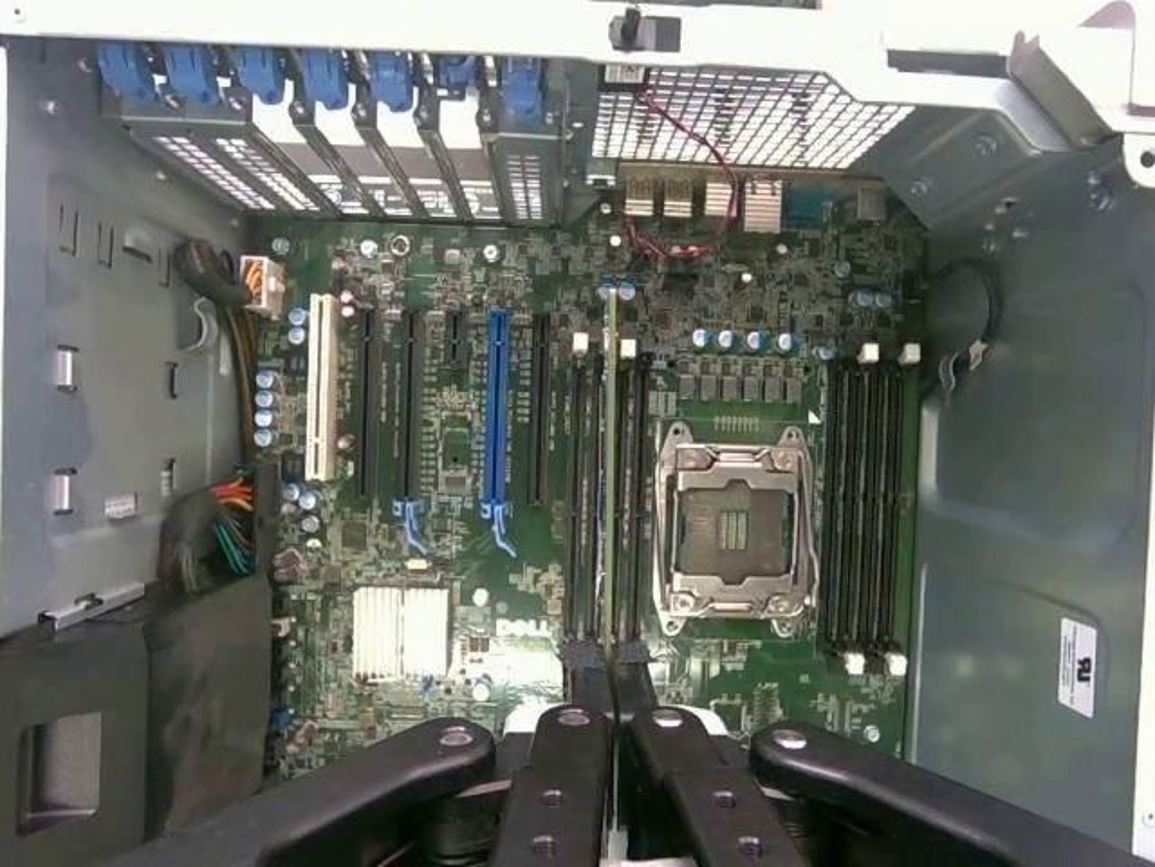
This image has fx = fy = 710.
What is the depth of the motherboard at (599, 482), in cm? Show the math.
Real size ≈ 30.9 cm
Edges: (283, 495), (914, 471)
Apparent size = √((914 − 283)² + (495 − 471)²) = 631 px
Distance from the camera = focal length × real size / apparent size = 710 × 30.9 / 631 = 34.8 cm
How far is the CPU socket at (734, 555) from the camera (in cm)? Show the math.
Real size ≈ 8.4 cm
Edges: (733, 617), (738, 445)
Apparent size = √((738 − 733)² + (617 − 445)²) = 172 px
Distance from the camera = focal length × real size / apparent size = 710 × 8.4 / 172 = 34.7 cm
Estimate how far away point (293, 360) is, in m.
0.340
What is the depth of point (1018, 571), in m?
0.279
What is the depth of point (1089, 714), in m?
0.236
